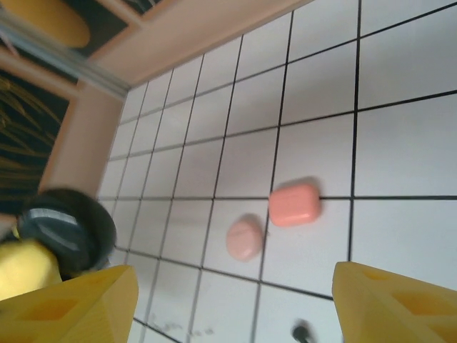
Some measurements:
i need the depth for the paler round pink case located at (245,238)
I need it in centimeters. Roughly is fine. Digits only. 34
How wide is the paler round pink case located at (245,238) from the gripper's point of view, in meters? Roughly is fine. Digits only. 0.05
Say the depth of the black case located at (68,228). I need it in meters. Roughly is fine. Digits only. 0.13
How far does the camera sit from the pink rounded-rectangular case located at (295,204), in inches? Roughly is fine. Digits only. 12
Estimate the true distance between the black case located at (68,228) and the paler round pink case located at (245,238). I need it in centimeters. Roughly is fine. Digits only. 23
